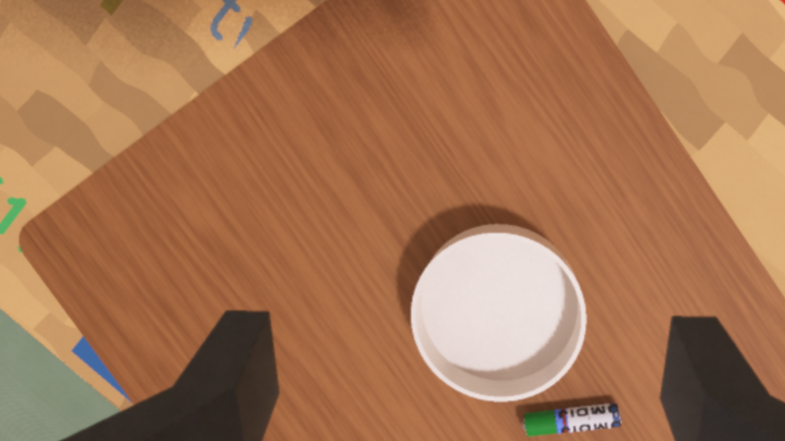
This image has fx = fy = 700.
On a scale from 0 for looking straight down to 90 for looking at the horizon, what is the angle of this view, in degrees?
approximately 16 deg

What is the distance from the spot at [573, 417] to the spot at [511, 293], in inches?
approximately 2.5 inches

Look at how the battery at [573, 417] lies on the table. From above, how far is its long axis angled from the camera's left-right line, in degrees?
approximately 10 deg

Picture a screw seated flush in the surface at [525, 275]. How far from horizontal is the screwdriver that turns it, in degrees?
approximately 90 deg

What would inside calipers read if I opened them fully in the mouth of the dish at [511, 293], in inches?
approximately 2.9 inches

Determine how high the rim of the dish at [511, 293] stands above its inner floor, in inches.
approximately 0.6 inches

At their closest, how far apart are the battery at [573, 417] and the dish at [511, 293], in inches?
approximately 0.6 inches

